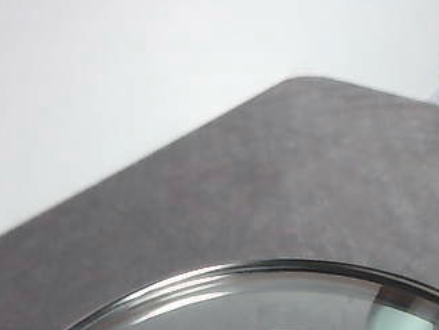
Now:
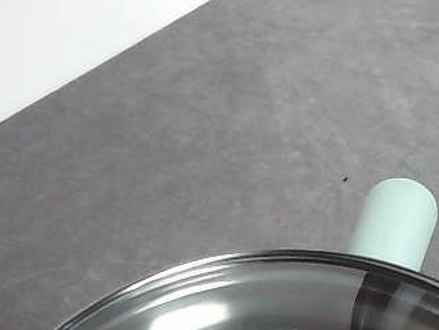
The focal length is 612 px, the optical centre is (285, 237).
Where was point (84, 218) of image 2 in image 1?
hidden
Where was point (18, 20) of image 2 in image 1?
[66, 124]
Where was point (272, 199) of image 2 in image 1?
hidden
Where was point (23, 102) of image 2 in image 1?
[63, 194]
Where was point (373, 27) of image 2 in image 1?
[384, 137]
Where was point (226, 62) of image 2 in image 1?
[248, 165]
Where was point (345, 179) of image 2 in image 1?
hidden
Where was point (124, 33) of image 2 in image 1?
[158, 134]
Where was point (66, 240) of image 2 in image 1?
hidden
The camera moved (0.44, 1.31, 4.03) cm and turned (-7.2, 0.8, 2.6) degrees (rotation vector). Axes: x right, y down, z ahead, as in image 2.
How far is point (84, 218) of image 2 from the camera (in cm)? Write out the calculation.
Match in image 1: hidden, so can't triangulate
Estimated depth: about 43.0 cm
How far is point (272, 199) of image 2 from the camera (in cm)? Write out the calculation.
Match in image 1: hidden, so can't triangulate
Estimated depth: about 44.5 cm
